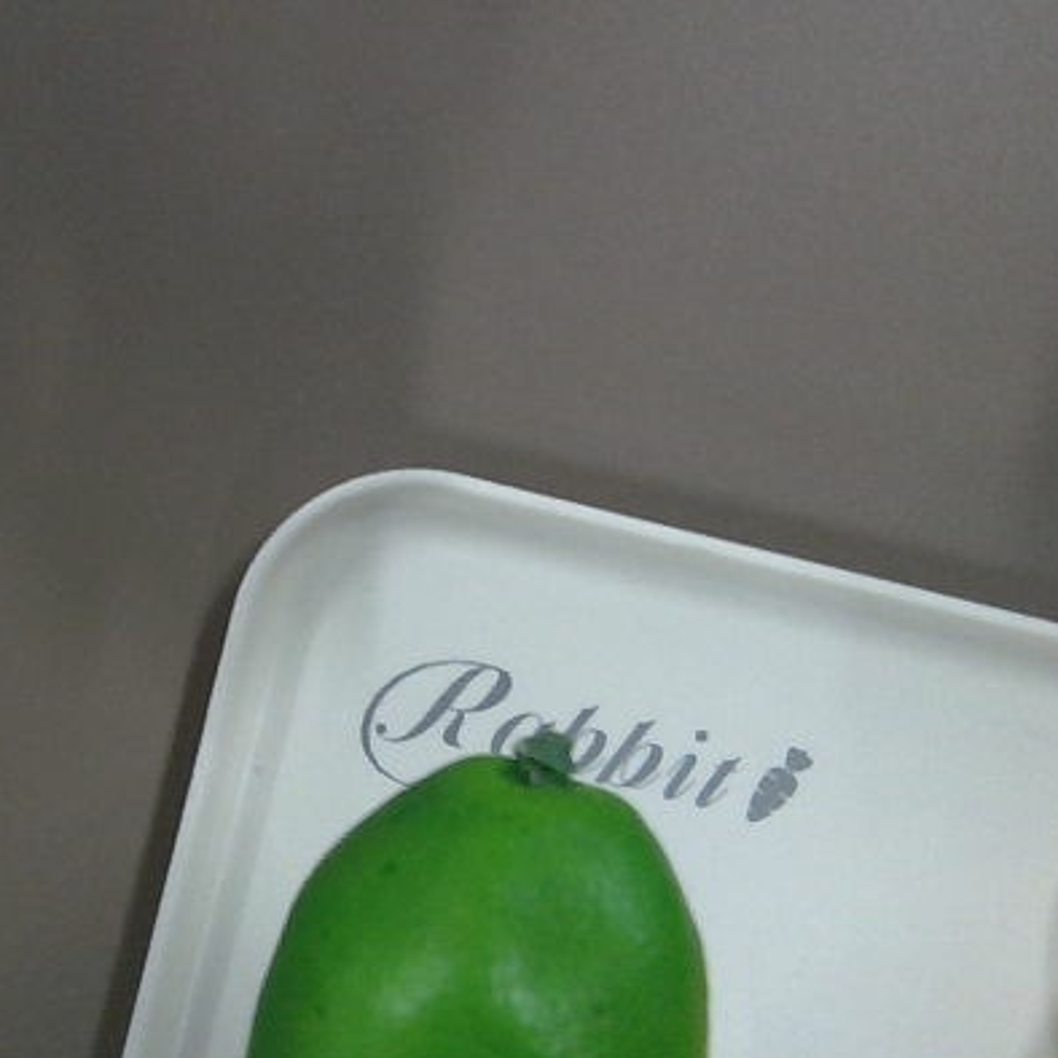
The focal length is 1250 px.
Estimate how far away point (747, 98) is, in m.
0.236
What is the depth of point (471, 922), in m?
0.134
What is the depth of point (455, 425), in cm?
24.3
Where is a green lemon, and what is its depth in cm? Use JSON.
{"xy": [487, 965], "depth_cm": 13.2}
